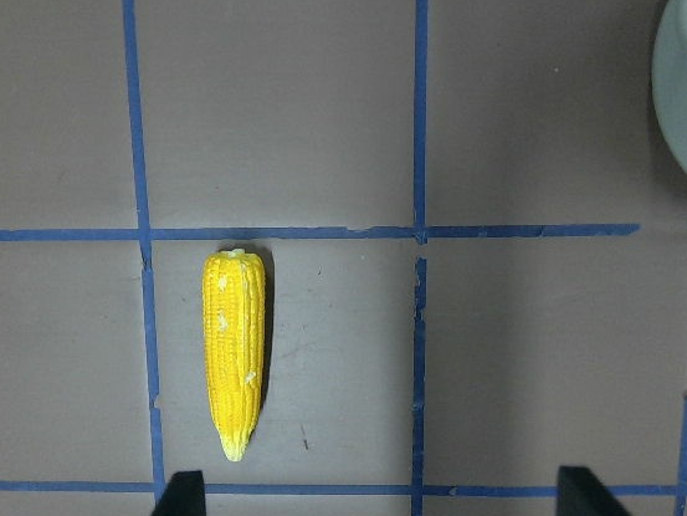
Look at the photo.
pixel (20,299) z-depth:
0.515 m
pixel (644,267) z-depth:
0.502 m
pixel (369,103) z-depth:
0.488 m
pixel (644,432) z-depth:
0.522 m
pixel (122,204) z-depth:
0.503 m
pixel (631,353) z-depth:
0.513 m
